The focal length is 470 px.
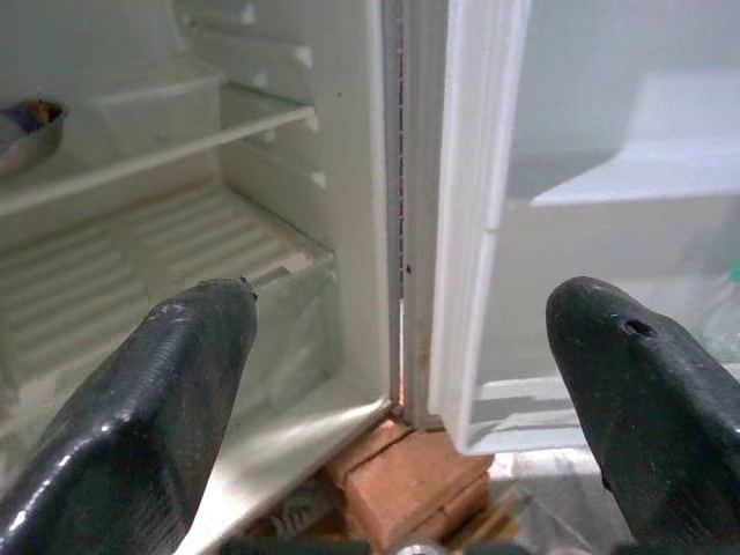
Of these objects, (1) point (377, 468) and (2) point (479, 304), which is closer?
(2) point (479, 304)

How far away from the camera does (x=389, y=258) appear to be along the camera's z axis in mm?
509

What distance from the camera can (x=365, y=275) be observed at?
546 millimetres

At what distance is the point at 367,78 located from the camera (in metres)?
0.40

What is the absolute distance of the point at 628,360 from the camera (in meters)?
0.07

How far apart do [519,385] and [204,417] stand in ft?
1.66

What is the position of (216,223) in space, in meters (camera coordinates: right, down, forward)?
(-0.212, -0.072, 0.635)

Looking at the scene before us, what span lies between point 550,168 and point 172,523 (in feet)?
1.37

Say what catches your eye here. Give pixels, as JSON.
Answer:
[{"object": "dark bowl", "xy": [29, 126]}]

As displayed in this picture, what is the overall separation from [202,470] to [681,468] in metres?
0.07

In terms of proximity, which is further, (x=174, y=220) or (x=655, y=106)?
(x=174, y=220)

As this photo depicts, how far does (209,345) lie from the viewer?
75 mm

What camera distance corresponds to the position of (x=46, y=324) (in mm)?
490

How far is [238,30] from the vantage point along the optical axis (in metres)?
0.48

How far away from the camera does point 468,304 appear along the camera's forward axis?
422 millimetres

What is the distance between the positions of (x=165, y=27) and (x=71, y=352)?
0.39 m

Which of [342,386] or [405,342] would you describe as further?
[342,386]

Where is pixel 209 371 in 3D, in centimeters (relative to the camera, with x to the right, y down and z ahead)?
(-2.6, 1.5, 7.5)
